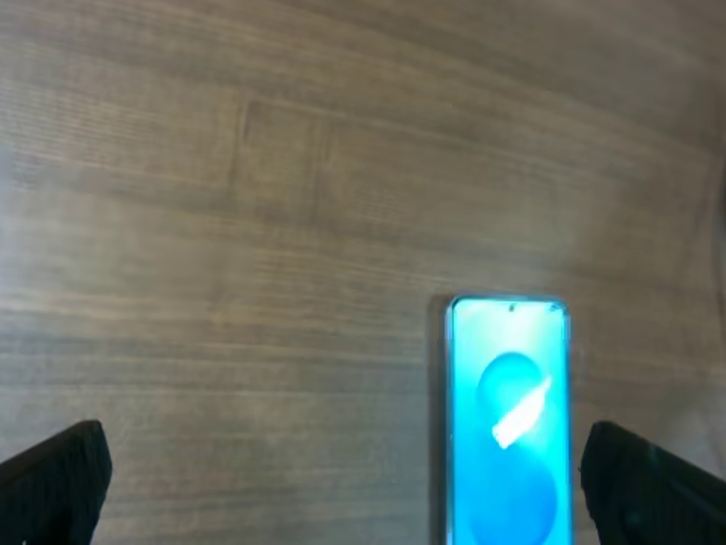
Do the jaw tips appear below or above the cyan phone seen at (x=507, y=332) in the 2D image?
below
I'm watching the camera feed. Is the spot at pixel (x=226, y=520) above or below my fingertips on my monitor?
below
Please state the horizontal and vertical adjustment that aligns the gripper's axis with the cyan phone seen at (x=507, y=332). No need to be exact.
7 centimetres right and 5 centimetres down
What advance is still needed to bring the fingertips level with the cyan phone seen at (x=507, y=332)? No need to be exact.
approximately 13 centimetres
